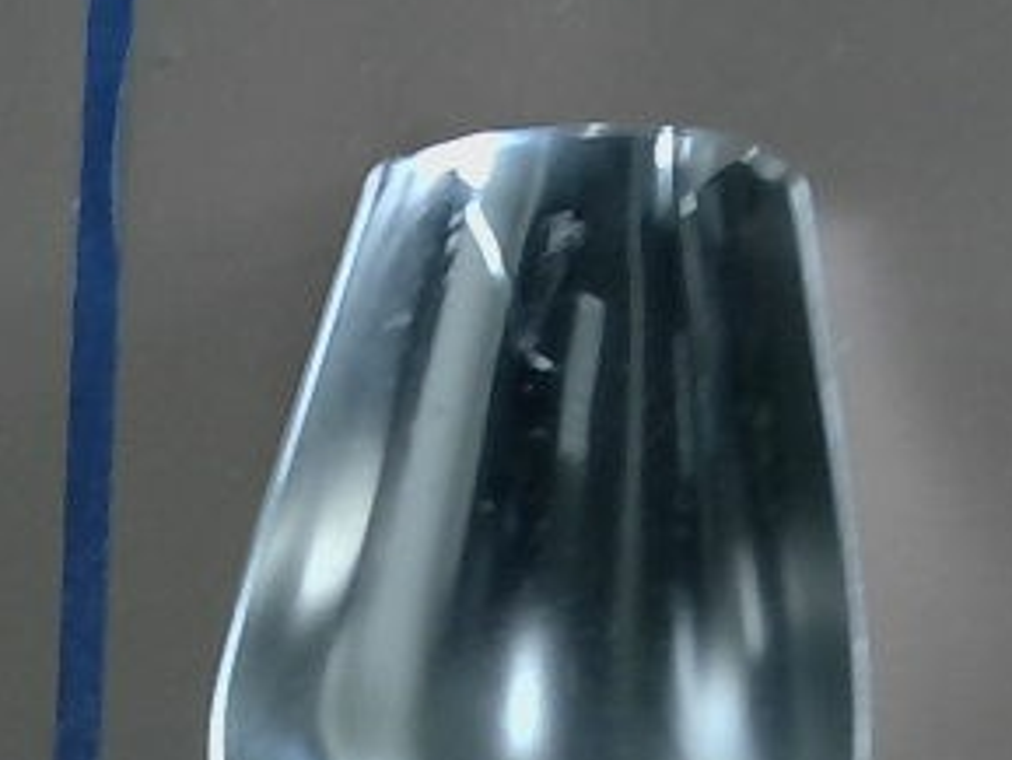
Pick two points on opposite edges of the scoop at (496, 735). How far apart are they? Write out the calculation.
Real size ≈ 10.5 cm
Edge pixels: (211, 735), (866, 735)
Apparent size = 866 - 211 = 655 px
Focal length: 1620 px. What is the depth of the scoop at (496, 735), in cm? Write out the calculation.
Depth = focal length × real size / apparent size = 1620 × 10.5 / 655 = 26.0 cm
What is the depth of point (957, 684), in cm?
26.1
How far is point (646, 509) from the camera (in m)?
0.260
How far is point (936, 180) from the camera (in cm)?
25.9
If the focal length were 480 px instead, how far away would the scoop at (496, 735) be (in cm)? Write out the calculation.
Depth = focal length × real size / apparent size = 480 × 10.5 / 655 = 7.7 cm
